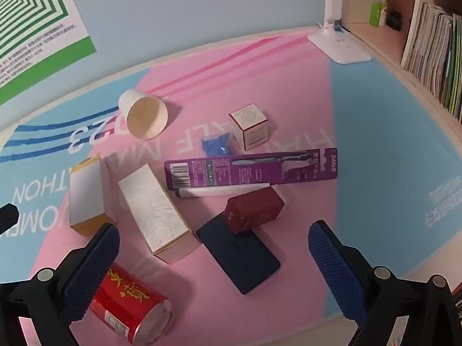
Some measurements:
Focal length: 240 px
**To correct an aim that landed on the white paper cup when the crumpled blue wrapper was the target, which way in the image should it move, right or left?**
right

**Sweeping sideways from the photo's centre, which direction gets you to the edge without ever passing the long white patterned box near (x=157, y=213), left or right?**
right

